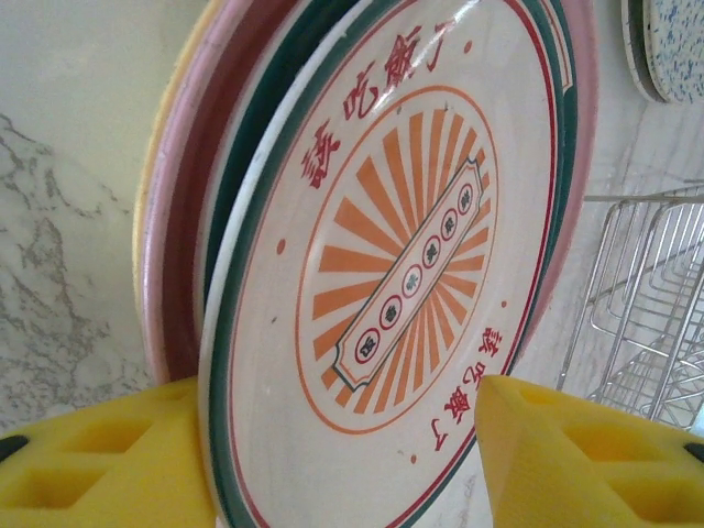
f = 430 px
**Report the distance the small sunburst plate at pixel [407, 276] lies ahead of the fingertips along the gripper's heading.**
0.054 metres

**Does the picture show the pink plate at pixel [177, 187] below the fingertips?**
no

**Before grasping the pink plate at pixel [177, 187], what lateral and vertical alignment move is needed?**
left by 0.032 metres and up by 0.047 metres

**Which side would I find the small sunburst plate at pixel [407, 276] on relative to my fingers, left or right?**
right

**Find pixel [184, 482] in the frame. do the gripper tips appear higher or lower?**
higher

